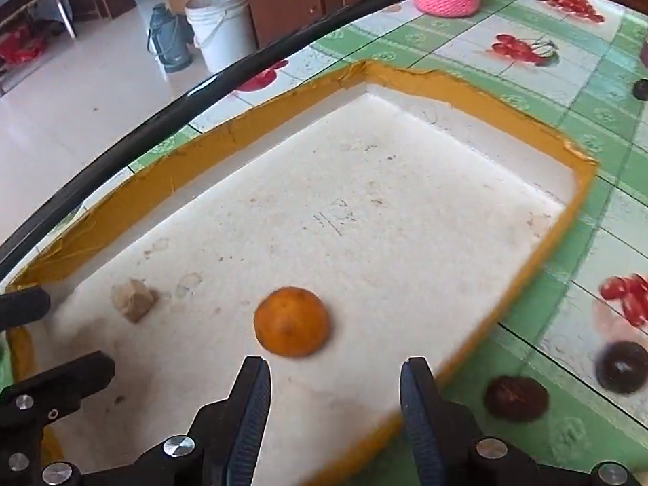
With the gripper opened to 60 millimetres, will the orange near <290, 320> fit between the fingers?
Yes
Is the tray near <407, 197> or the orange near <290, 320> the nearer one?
orange
